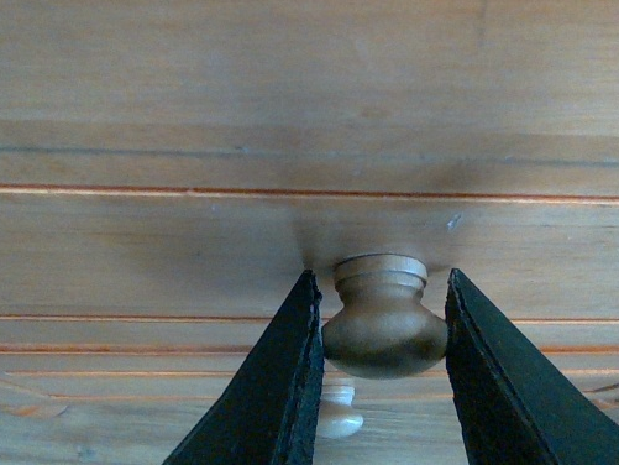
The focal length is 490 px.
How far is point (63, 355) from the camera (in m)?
0.152
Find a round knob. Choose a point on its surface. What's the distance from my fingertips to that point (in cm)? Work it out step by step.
Where the fingertips would meet: at (366, 284), depth: about 10.0 cm
Round knob: at (383, 335), depth: about 8.3 cm
Ahead = object depth - fingertip depth = 8.3 - 10.0 = -1.7 cm
Right of the fingertips: about 0.2 cm
Down from the fingertips: about 0.5 cm
Distance = sqrt(ahead^2 + right^2 + down^2) = sqrt((-1.7)^2 + 0.2^2 + 0.5^2) = 1.8 cm
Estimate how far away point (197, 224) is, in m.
0.077
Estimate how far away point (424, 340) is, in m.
0.085
